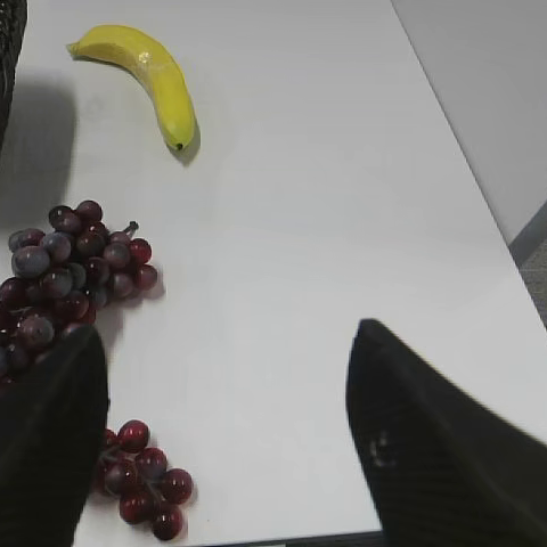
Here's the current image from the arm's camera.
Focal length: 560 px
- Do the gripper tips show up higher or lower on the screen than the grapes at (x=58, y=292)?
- lower
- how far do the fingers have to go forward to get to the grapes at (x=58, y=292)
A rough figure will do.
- 18 centimetres
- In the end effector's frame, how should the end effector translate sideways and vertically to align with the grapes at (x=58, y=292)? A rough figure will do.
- left 9 centimetres; down 8 centimetres
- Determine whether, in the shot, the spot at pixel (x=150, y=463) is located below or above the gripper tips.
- below
